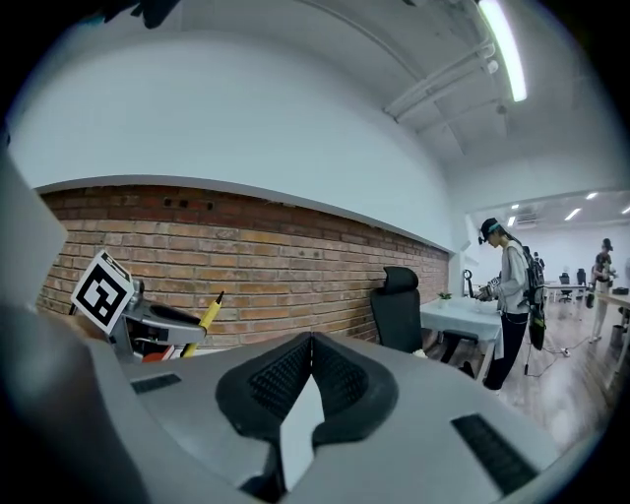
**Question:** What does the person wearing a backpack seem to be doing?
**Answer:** Working with their hands at a table

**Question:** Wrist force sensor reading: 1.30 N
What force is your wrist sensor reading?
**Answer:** 1.30 N

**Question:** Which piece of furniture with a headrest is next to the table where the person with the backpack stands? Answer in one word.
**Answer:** Chair

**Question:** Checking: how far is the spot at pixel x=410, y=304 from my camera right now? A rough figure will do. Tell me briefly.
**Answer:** Somewhere near 894mm.

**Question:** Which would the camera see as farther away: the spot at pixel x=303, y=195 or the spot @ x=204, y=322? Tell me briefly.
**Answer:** It's the spot at pixel x=303, y=195.

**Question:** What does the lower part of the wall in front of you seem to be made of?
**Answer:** It seems to be made of reddish-brown bricks.

